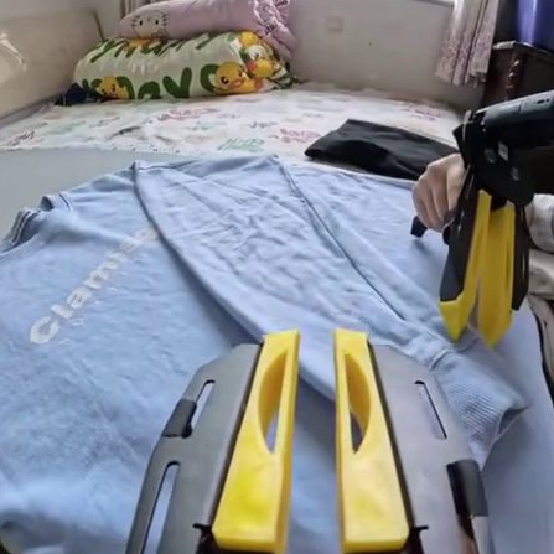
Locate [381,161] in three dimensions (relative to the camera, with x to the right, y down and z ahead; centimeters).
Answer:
(25.0, -28.9, 81.4)

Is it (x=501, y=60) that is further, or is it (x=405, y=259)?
(x=501, y=60)

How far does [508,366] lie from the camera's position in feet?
1.05

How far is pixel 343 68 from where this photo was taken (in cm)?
225.5

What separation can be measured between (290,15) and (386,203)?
2.33 meters

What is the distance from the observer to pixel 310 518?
0.708 feet

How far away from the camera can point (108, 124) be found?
4.645 ft

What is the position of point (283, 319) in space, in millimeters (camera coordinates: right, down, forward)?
(7, 46, 377)

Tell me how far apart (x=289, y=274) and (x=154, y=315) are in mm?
175

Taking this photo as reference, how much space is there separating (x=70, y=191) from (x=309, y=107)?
1.16 metres

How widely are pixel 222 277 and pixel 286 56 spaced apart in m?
2.46

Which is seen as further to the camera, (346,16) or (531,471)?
(346,16)

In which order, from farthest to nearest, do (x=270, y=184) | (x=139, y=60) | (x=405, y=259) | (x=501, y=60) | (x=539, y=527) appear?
(x=139, y=60), (x=501, y=60), (x=270, y=184), (x=405, y=259), (x=539, y=527)

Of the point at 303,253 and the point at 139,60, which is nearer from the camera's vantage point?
the point at 303,253

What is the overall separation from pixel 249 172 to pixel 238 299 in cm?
41.4

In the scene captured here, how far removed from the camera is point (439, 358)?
0.31 metres

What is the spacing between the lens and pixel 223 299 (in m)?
0.40

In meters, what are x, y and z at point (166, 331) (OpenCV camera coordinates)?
(-0.124, 0.058, 0.376)

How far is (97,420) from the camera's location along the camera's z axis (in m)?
0.29

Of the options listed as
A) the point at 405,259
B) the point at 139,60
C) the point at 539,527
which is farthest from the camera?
the point at 139,60

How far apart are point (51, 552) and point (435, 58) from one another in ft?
8.99

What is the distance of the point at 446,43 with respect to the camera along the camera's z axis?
1.79 meters

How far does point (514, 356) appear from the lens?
33.7 cm
